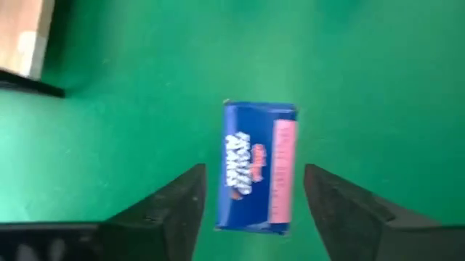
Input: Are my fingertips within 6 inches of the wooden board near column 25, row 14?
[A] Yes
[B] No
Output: [B]
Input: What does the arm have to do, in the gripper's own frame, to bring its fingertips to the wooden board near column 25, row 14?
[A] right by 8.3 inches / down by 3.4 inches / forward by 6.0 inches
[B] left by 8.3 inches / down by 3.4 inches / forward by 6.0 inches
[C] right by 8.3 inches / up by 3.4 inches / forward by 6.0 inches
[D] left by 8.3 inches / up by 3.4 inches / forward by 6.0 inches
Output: [D]
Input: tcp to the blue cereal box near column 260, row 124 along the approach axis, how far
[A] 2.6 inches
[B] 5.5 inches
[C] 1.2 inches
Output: [C]
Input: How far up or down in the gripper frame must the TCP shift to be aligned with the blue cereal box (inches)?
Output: Up by 0.6 inches.
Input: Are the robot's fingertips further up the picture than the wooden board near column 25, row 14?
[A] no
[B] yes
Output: [A]
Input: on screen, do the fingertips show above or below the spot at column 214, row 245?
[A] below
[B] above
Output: [B]
